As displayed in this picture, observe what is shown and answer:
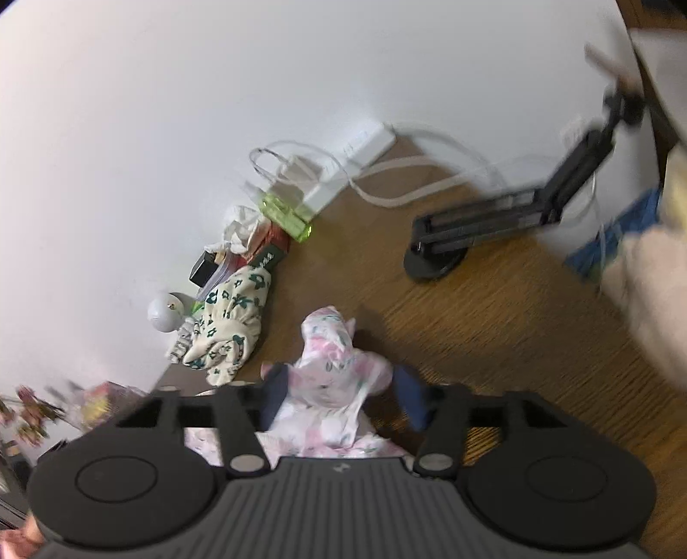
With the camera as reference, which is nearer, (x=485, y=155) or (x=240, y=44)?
(x=240, y=44)

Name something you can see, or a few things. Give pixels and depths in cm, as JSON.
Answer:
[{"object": "black stand", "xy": [495, 227], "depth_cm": 20.8}, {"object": "plain white wall", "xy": [171, 128], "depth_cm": 44.9}, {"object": "brown wood-grain tabletop", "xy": [495, 344], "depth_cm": 17.1}, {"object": "white power strip", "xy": [357, 158], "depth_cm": 46.9}]

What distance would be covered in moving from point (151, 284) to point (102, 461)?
686 mm

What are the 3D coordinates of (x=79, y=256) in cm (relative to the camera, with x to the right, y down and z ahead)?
(-59.9, -6.0, 55.2)

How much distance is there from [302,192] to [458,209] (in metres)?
0.308

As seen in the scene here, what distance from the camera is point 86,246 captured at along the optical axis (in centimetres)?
54.3

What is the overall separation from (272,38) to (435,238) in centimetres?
41.8

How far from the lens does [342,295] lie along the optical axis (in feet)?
1.056

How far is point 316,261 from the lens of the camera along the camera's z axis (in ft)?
1.352

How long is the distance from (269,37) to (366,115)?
0.207 metres

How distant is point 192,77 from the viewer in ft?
1.330

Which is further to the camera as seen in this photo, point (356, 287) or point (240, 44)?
point (240, 44)

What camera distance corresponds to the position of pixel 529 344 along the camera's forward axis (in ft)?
0.505

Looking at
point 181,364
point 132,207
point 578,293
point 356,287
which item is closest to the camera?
point 578,293

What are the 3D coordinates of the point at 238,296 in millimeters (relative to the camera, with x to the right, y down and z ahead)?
(-136, 21, 405)

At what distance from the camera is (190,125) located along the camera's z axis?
45.3 cm

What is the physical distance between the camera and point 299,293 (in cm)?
39.3

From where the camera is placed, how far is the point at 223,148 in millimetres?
487
